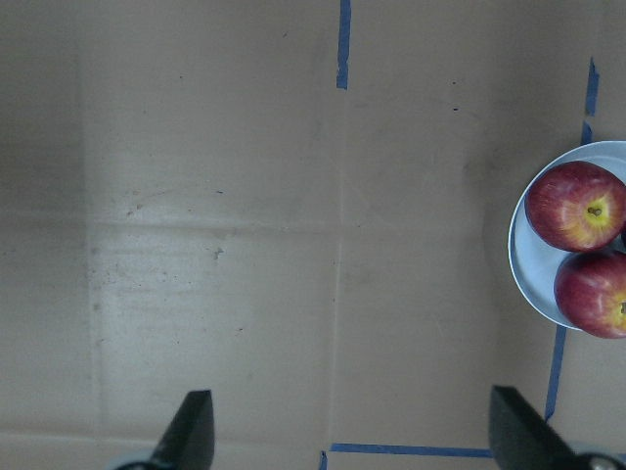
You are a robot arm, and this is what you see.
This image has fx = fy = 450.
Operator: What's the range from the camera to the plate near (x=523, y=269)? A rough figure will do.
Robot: Approximately 18 inches.
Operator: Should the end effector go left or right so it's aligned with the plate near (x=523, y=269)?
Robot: It's right for the plate near (x=523, y=269).
